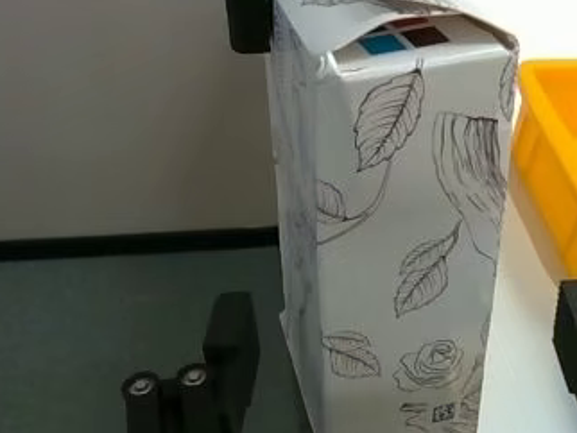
How far back from the lens is pixel 242,29, in centimetres? Return JSON.
Answer: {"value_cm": 15.1}
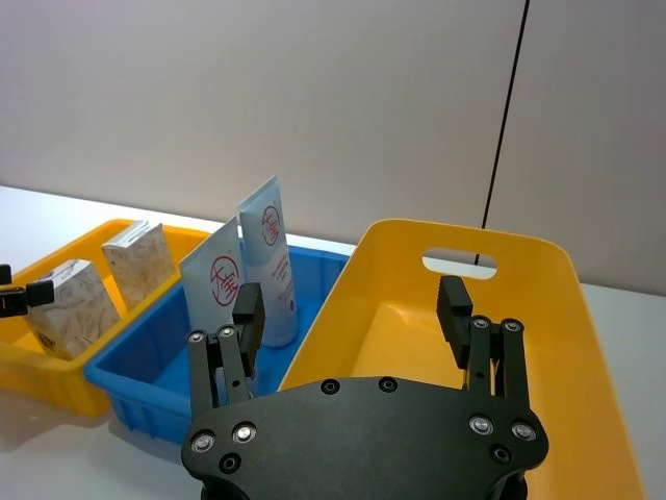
How far back from the lens is pixel 327,113, in centimetres? Return JSON.
Answer: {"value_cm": 52.4}
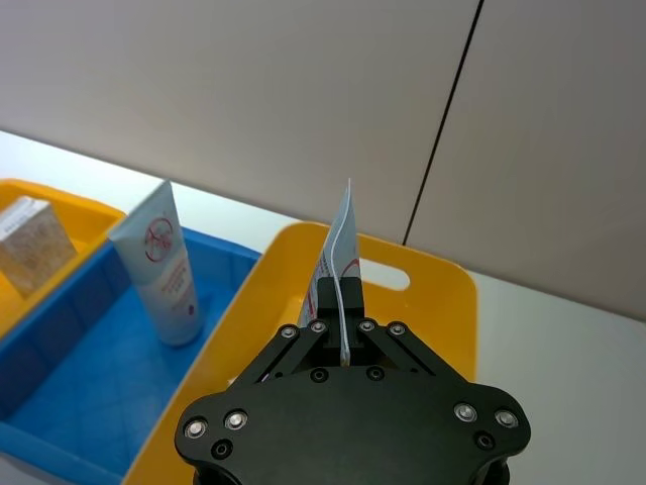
How far back from the lens is pixel 403,423, in centimetres? Return JSON.
Answer: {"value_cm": 10.3}
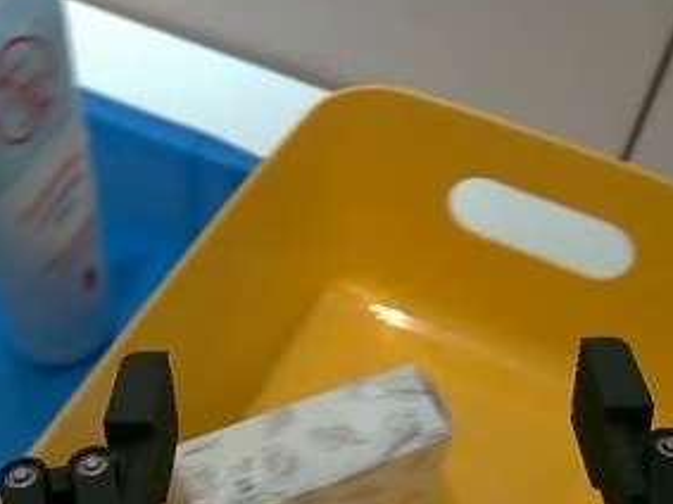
How far back from the lens is pixel 595,393, in centimetres? Return JSON.
Answer: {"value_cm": 16.7}
